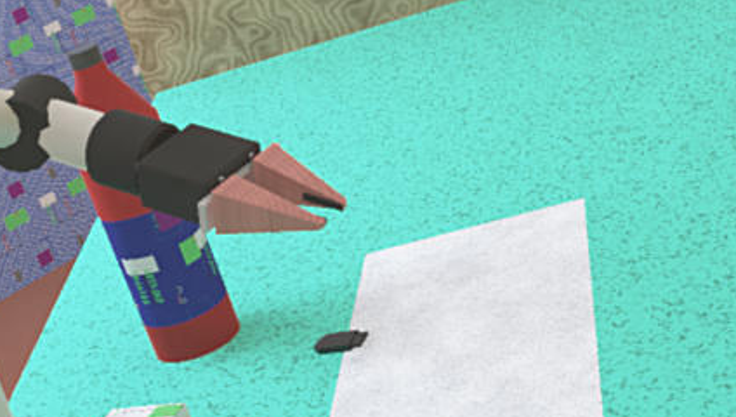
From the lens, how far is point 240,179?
3.389ft

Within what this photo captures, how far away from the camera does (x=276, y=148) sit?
1.064 m

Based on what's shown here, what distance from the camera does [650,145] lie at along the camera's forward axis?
5.487 ft

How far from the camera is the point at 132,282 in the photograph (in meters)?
1.520

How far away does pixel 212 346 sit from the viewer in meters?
1.538

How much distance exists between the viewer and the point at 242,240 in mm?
1797

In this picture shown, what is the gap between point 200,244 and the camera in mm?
1523

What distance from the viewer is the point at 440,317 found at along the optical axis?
57.03 inches

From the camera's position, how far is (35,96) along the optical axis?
1.114 meters
